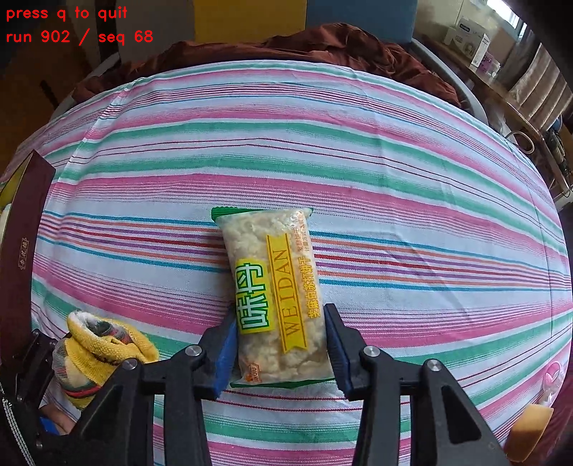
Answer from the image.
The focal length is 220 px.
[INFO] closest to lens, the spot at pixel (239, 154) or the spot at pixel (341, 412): the spot at pixel (341, 412)
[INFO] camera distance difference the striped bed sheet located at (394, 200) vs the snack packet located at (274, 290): 4.5 centimetres
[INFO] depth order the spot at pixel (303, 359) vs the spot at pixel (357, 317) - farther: the spot at pixel (357, 317)
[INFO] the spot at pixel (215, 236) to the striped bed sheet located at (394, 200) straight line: 13.2 centimetres
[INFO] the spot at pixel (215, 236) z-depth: 13.5 centimetres
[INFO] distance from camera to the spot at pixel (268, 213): 12.1 centimetres
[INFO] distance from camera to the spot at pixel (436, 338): 11.6 centimetres
